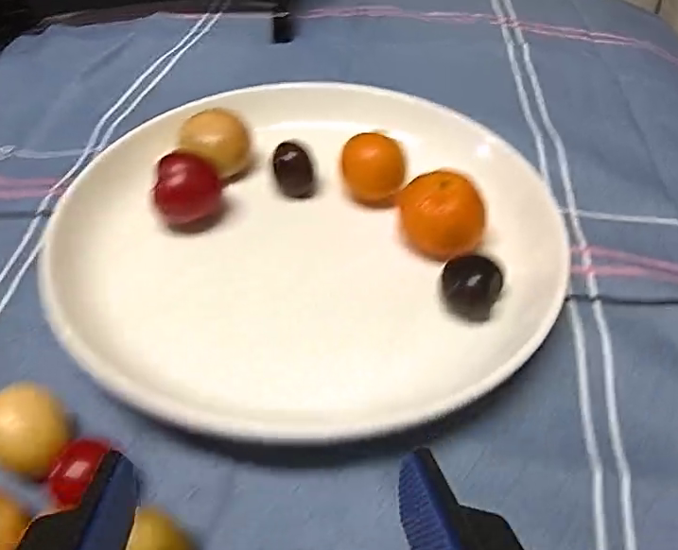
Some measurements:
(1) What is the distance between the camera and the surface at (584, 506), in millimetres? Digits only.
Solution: 199
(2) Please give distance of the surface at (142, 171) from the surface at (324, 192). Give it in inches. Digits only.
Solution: 4.2
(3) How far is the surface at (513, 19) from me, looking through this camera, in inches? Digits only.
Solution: 20.6
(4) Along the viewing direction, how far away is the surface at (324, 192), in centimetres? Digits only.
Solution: 33.1
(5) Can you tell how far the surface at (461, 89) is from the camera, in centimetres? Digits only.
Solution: 42.6
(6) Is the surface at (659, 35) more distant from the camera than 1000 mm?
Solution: No
